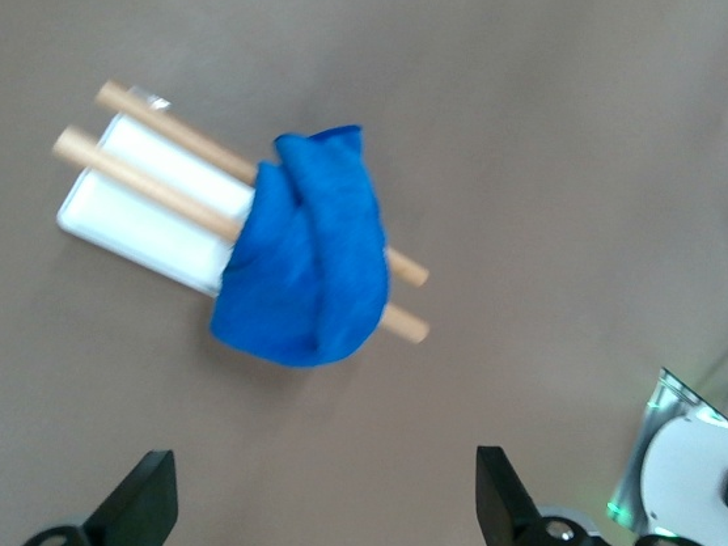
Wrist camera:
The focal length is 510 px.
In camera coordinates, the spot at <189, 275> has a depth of 0.399 m.
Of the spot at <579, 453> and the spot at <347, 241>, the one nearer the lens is the spot at <347, 241>.
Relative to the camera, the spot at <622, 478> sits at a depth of 0.599 m.
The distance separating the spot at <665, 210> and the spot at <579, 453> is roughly 0.321 m.
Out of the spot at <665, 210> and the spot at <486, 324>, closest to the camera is the spot at <486, 324>.
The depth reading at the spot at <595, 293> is 0.583 m.
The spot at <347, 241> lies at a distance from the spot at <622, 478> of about 0.505 m.
